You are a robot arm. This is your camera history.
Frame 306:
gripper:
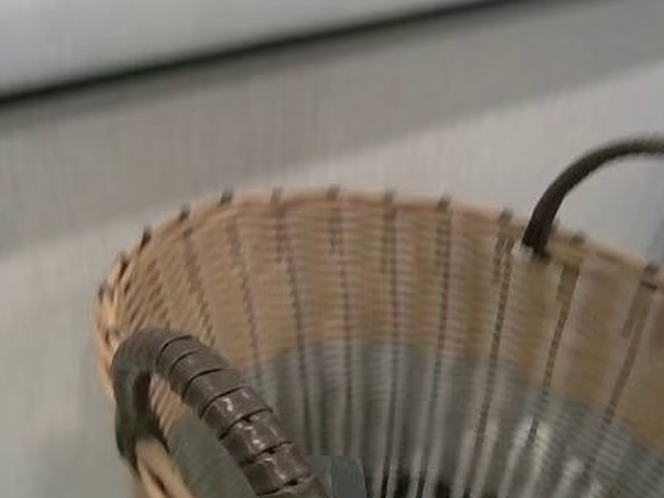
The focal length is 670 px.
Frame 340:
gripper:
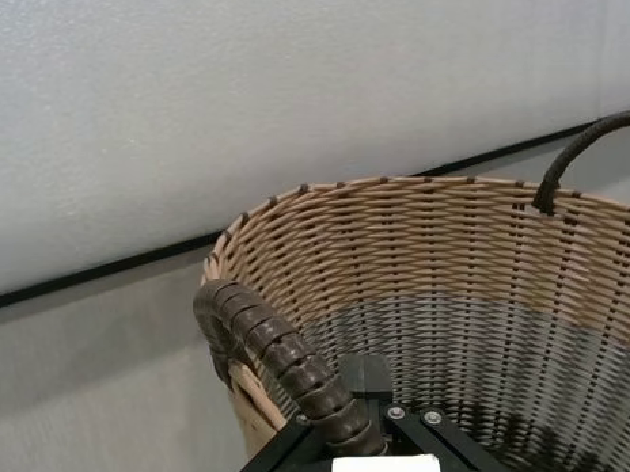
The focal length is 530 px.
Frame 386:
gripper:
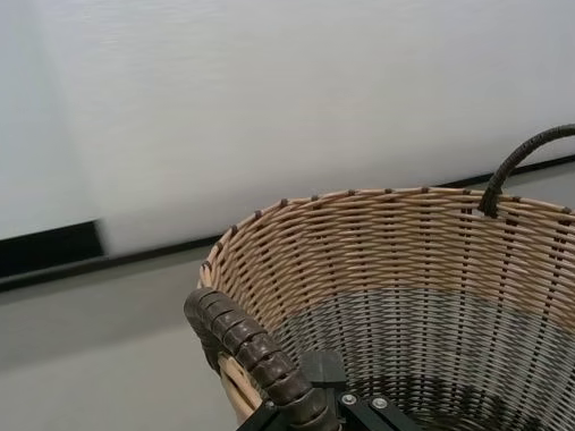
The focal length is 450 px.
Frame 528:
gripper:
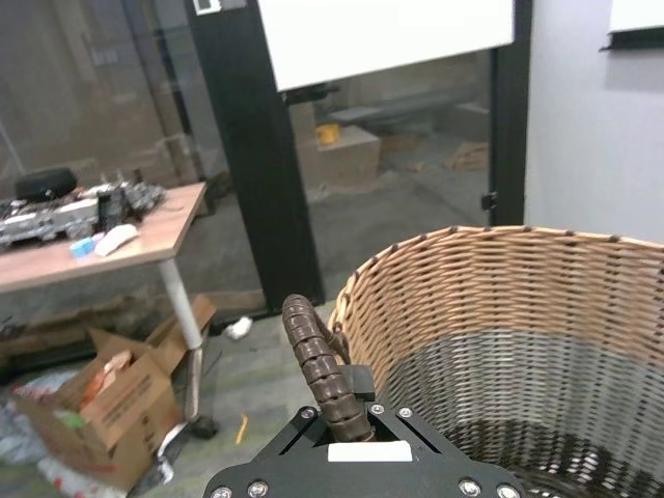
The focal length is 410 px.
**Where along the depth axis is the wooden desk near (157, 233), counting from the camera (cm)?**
Approximately 119.9cm.

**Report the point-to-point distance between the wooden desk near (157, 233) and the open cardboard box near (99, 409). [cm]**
Approximately 54.0cm.

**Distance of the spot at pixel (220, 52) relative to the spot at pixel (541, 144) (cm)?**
Approximately 136.8cm.

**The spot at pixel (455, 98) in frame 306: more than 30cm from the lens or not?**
Yes.

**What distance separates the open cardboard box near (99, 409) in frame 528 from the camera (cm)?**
Approximately 117.5cm.

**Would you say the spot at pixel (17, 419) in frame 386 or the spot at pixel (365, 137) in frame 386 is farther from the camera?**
The spot at pixel (365, 137) in frame 386.

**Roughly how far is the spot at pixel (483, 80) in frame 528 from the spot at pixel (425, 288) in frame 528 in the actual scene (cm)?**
Approximately 173.2cm.

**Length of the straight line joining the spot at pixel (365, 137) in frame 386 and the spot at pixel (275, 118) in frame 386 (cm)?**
Approximately 14.5cm.

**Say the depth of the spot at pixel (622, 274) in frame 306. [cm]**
Approximately 39.9cm.

